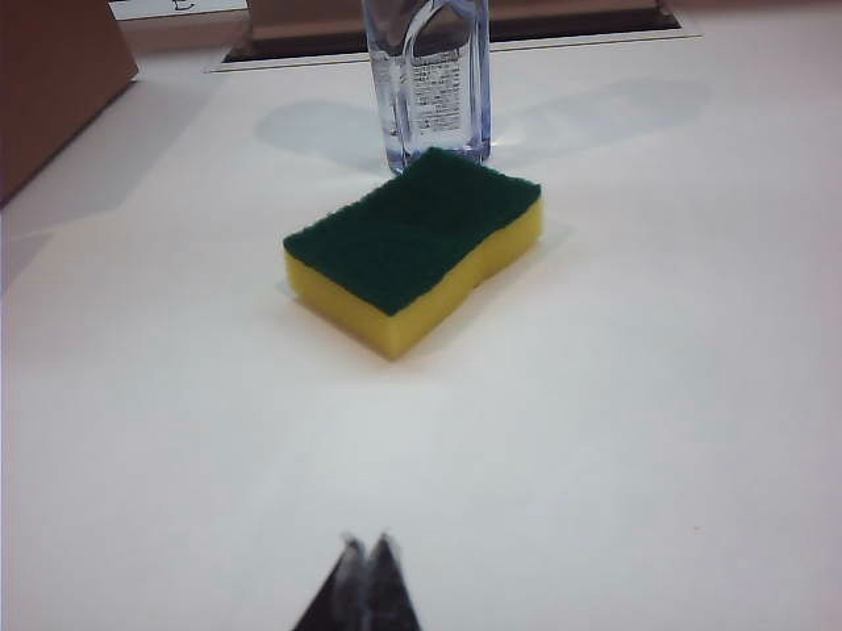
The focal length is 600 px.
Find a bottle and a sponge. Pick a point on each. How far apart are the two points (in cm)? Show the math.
Bottle: pixel (428, 79), depth: about 30.3 cm
Sponge: pixel (415, 246), depth: about 25.7 cm
Difference in the image plane: about 9.0 cm
Depth difference = 30.3 - 25.7 = 4.6 cm
Straight-line distance = sqrt(difference in the image plane^2 + depth difference^2) = sqrt(9.0^2 + 4.6^2) = 10.1 cm
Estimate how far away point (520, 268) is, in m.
0.28
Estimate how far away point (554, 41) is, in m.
0.47
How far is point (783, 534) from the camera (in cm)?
18.0
